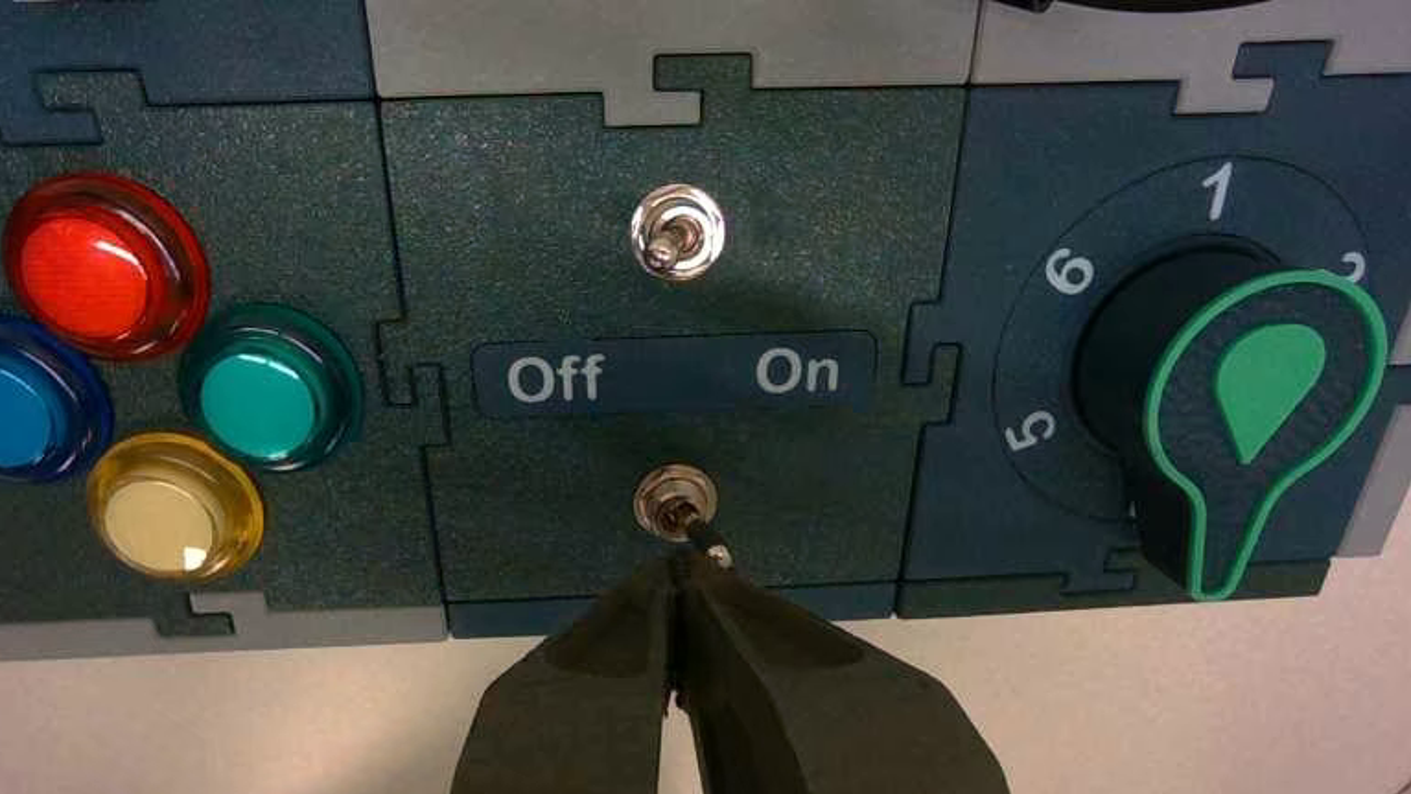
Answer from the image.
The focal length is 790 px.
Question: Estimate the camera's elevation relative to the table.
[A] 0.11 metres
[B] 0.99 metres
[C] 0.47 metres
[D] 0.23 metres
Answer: [D]

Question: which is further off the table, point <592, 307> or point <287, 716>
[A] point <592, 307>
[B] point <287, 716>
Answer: [A]

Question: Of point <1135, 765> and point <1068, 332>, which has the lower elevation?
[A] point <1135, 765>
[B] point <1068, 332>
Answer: [A]

